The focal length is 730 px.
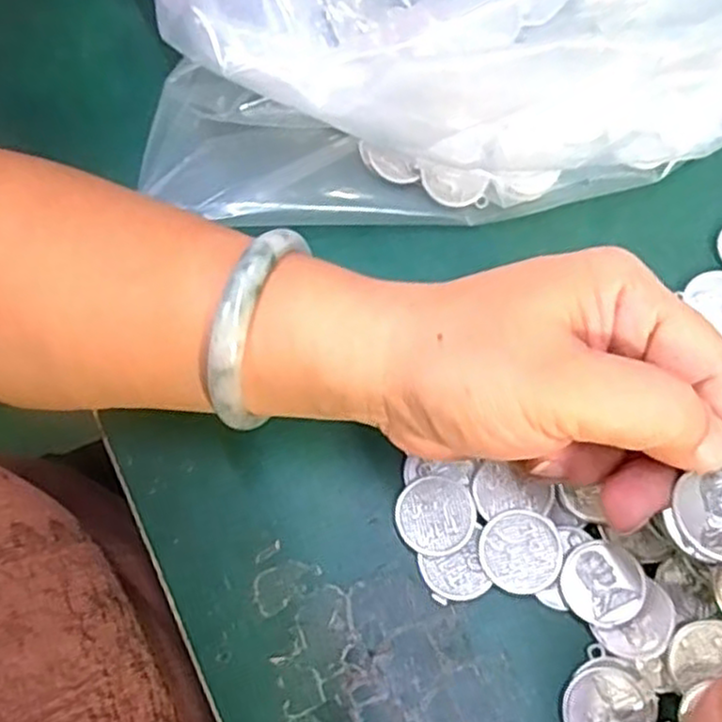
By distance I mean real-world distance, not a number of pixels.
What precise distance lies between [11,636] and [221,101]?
21.7 cm

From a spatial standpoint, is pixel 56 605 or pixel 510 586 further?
pixel 510 586

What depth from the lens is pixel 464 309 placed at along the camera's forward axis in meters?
0.198

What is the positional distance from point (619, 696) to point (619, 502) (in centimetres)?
9.0

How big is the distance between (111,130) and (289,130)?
88 mm

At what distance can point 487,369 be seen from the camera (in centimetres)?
18.9

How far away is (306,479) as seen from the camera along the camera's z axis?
284 millimetres

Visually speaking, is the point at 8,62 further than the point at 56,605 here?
Yes

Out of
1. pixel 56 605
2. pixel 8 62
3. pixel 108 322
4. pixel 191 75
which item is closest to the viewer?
pixel 56 605

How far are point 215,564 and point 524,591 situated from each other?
11.4 cm

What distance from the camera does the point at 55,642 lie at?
0.201 m

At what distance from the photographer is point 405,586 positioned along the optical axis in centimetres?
27.1

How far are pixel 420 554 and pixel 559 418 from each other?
4.24 inches

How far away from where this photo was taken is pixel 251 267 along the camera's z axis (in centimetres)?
22.4

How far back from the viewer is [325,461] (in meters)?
0.286

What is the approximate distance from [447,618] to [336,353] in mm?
117

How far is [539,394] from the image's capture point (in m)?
0.183

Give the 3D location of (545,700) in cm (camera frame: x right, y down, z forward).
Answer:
(6.5, 11.9, 25.6)

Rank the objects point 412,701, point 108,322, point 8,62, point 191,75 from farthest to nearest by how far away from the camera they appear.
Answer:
point 8,62 → point 191,75 → point 412,701 → point 108,322

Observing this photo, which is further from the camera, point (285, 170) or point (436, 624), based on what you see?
point (285, 170)

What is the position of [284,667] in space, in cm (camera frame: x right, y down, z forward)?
(-2.8, 11.0, 26.3)

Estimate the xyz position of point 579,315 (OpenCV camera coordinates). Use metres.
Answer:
(0.058, -0.012, 0.195)

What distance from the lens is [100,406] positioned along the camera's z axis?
0.885ft
